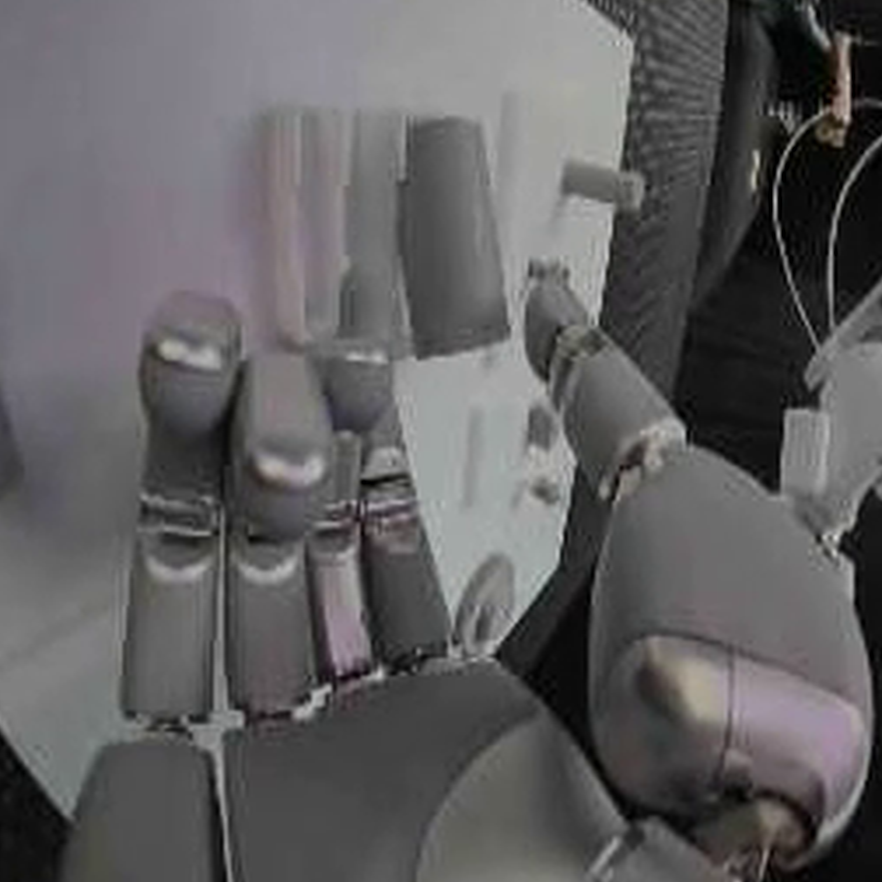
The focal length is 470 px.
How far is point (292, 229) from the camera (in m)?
0.123
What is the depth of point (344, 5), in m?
0.119
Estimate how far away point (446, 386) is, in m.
0.208
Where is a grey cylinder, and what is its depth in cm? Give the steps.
Location: (453, 253)
Endpoints: (399, 241), (496, 229)
Span in the image = √((496 − 399)² + (241 − 229)²) = 98 px
Real span ≈ 3.1 cm
Depth = focal length × real span / span in the image = 470 × 3.1 / 98 = 14.9 cm
